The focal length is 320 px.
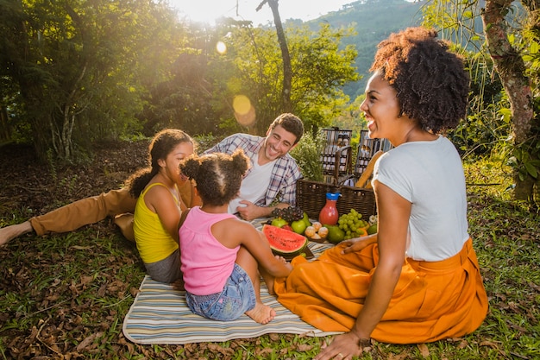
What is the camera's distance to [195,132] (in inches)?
569

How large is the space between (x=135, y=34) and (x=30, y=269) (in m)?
4.89

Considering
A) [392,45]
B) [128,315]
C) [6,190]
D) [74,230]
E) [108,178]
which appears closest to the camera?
[392,45]

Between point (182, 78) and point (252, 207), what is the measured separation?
41.3 ft

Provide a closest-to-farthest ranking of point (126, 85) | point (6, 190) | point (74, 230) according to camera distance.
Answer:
point (74, 230), point (6, 190), point (126, 85)

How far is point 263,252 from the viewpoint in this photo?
2.46 metres

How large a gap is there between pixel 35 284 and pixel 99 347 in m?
1.12

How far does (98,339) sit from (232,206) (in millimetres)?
2121

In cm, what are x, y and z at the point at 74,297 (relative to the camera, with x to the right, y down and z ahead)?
(-167, 101, 277)

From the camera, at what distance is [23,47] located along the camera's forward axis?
5.39 meters

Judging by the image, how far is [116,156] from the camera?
746cm

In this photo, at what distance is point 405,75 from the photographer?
1806 mm

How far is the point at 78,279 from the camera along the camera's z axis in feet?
9.97

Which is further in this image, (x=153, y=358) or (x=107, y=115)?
(x=107, y=115)

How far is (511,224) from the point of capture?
4.22 meters

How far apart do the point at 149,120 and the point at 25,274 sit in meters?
12.3

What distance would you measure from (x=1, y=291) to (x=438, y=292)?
3.50 metres

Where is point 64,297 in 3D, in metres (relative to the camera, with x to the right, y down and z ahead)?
(-1.78, 1.01, 2.79)

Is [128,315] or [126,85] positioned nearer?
[128,315]

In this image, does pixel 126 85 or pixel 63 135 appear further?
pixel 126 85

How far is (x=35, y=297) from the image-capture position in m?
2.77

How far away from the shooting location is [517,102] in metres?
4.32

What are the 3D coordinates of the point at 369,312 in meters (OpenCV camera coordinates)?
(0.62, 0.82, 2.00)
